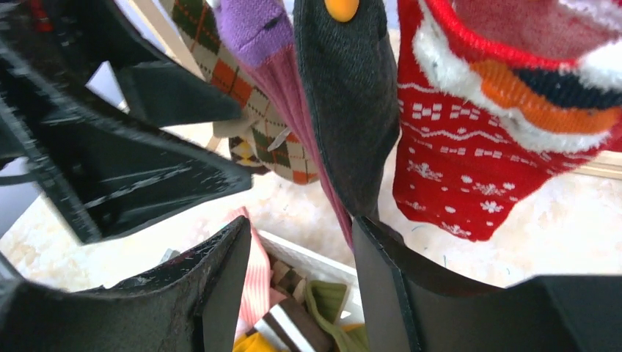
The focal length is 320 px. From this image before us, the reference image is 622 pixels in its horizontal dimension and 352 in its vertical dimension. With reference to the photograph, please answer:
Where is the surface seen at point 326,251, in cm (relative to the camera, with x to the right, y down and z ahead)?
(2.1, 9.8, 42.5)

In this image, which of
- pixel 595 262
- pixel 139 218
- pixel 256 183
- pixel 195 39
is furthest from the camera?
pixel 256 183

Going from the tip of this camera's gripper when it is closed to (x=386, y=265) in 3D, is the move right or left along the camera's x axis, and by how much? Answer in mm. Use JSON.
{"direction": "right", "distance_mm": 25}

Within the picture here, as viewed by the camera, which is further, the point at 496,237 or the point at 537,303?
the point at 496,237

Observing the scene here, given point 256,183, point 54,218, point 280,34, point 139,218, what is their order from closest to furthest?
point 280,34 → point 139,218 → point 256,183 → point 54,218

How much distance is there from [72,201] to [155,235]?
0.419 meters

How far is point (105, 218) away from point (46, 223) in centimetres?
60.0

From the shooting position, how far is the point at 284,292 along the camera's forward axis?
15.17 inches

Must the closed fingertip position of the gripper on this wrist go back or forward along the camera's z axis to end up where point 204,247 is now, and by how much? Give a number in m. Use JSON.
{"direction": "back", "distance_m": 0.046}

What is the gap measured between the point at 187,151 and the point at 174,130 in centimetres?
50.9

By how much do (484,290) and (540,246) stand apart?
0.380 metres

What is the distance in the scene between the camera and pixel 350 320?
1.221ft

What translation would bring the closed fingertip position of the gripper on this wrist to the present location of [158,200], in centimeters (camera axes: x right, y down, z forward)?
(-7.4, -0.9, 1.2)

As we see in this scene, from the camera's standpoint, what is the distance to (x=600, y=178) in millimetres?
376

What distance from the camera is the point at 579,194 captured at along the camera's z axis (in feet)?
1.230

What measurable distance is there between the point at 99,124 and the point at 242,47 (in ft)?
0.210

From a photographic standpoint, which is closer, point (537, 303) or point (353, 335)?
point (537, 303)

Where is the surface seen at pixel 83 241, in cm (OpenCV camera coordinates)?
(-10.6, 2.9, 14.5)

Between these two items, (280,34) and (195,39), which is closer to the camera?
(280,34)

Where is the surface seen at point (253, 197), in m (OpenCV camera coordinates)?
(-0.090, 0.030, 0.495)

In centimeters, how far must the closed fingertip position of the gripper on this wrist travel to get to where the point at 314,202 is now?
31.5

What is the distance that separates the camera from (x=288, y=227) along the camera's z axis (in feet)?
1.497

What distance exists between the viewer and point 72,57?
0.160m

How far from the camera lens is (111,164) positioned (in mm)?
142

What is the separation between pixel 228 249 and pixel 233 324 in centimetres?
3.0

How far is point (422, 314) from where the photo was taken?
6.3 centimetres

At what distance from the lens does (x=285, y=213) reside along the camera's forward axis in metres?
0.467
